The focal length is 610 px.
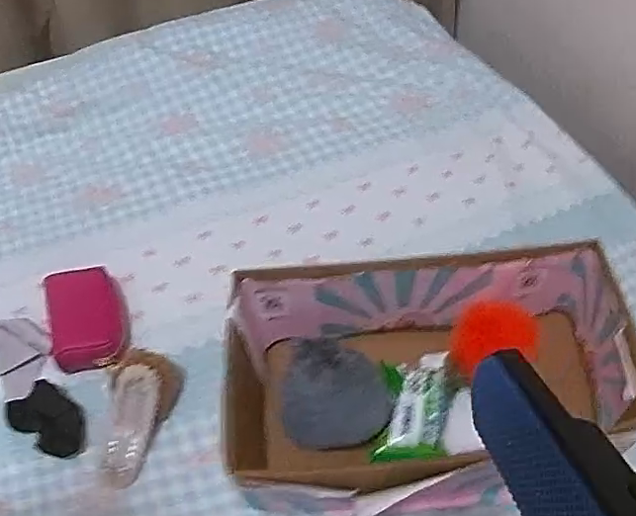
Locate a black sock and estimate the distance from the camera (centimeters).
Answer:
[45, 419], 47.3 centimeters

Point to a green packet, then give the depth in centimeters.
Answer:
[411,414], 44.7 centimeters

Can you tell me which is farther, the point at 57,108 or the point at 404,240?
the point at 57,108

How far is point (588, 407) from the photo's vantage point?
0.465 m

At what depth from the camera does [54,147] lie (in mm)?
702

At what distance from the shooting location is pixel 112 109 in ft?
2.386

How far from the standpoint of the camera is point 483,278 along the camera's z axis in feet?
1.571

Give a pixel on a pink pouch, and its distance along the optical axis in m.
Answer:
[85, 317], 0.521 m

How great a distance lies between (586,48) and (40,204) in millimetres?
821

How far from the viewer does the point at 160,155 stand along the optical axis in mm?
690

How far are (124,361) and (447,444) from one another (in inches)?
10.68

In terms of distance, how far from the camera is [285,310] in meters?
0.491

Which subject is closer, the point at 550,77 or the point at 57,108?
the point at 57,108

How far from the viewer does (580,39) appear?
851 mm

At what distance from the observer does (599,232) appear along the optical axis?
59.8cm

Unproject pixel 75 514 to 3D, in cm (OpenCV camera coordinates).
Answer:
(-19.0, 22.0, 44.1)

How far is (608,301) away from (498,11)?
2.437ft

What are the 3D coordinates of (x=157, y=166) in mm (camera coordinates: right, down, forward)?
(-186, -106, 680)

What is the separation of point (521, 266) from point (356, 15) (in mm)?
505

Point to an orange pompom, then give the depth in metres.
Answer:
(493, 332), 0.462 metres

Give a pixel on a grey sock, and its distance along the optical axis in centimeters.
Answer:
(6, 340), 51.7 centimeters

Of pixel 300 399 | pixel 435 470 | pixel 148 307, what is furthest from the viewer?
pixel 148 307

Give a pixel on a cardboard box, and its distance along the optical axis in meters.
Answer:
(614, 370), 0.429 meters
